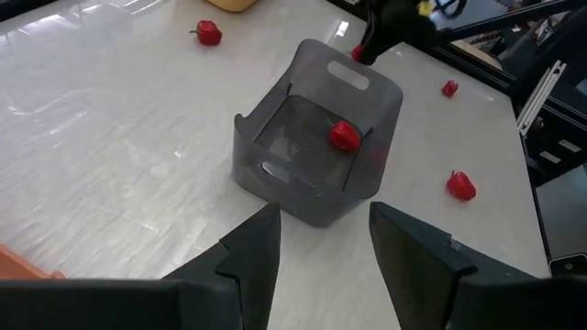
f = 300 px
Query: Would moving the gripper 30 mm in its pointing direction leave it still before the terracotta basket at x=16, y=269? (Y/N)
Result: Y
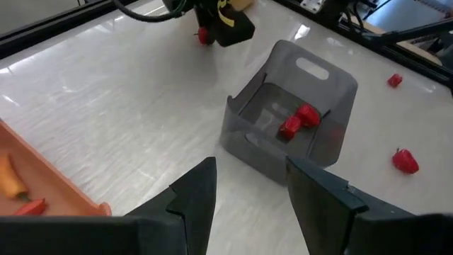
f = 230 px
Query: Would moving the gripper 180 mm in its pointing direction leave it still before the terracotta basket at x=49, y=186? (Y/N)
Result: N
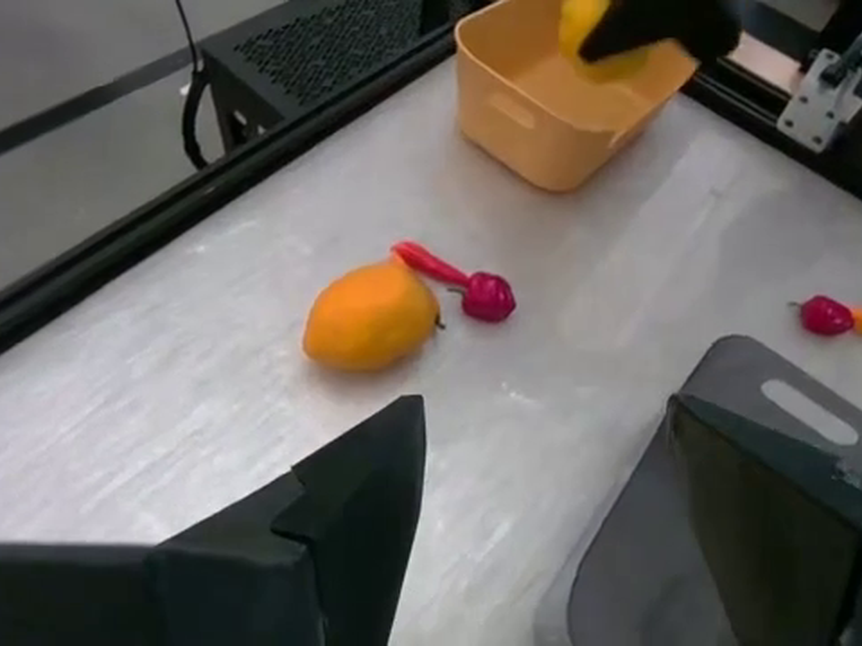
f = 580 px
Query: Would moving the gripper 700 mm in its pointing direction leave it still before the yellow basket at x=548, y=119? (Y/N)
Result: N
